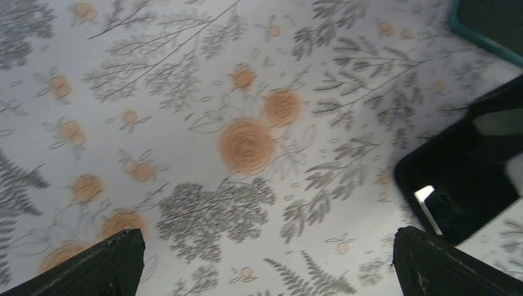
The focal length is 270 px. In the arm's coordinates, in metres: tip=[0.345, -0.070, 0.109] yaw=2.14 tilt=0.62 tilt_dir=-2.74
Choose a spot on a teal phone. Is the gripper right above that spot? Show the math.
Teal phone: pixel (485, 21)
Where the gripper would land: (251, 218)
Error right in the picture ≈ 0.206 m
Error up in the picture ≈ 0.165 m
Picture right, in the arm's axes = (cos(yaw), sin(yaw)) = (cos(2.14), sin(2.14)) = (-0.539, 0.842)
Picture up, in the arm's axes = (-sin(yaw), cos(yaw)) = (-0.842, -0.539)
Move = error right * picture right + error up * picture up = 0.206 * (-0.539, 0.842) + 0.165 * (-0.842, -0.539) = (-0.250, 0.085) m
Target = tip + move = (0.345, -0.070) + (-0.250, 0.085) = (0.095, 0.015) m
Distance to move = sqrt((-0.250)^2 + 0.085^2) = 0.264 m
Lined up (within 0.02 m)? 0.264 >= 0.02, so no
